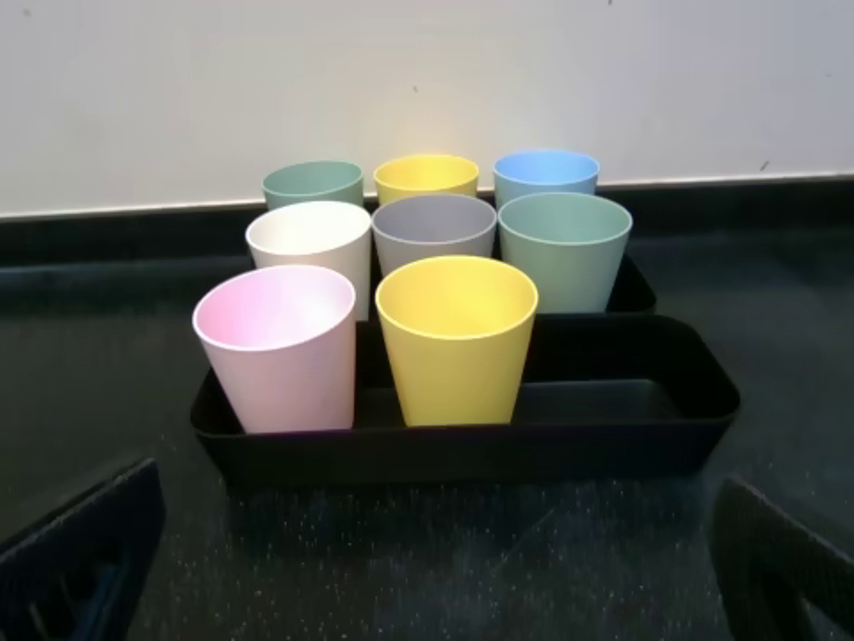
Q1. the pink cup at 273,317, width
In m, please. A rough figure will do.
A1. 0.07 m

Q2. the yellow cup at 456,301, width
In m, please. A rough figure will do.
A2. 0.06 m

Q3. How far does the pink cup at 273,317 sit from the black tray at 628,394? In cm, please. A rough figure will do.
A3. 20 cm

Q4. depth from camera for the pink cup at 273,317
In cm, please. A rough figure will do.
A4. 29 cm

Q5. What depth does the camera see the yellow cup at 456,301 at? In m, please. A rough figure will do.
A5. 0.30 m

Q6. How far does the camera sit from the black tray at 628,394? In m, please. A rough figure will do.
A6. 0.33 m

